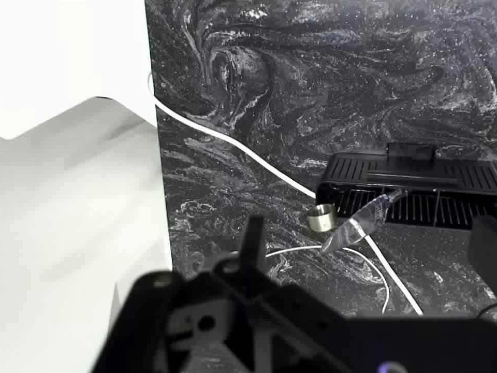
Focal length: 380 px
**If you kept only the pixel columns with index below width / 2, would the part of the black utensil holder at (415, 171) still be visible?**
no

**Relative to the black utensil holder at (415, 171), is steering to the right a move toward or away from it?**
toward

